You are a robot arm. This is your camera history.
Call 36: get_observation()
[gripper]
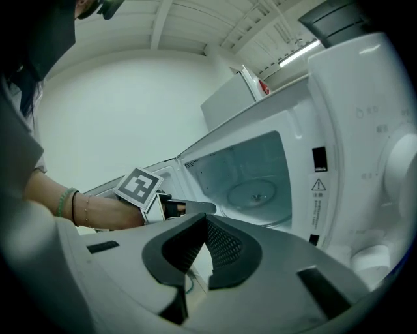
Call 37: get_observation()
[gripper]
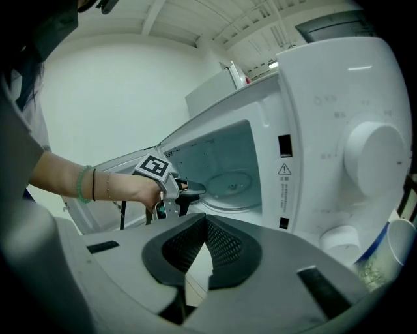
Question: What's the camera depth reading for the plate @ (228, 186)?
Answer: Around 34.4 centimeters.

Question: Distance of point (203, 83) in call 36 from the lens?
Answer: Around 111.9 centimeters.

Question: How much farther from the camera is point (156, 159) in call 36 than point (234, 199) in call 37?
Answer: 46.9 centimeters.

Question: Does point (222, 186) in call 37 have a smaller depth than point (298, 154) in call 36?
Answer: No.

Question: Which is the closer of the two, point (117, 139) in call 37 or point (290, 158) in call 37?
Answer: Point (290, 158) in call 37.

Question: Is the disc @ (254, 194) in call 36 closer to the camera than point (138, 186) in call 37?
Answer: No.

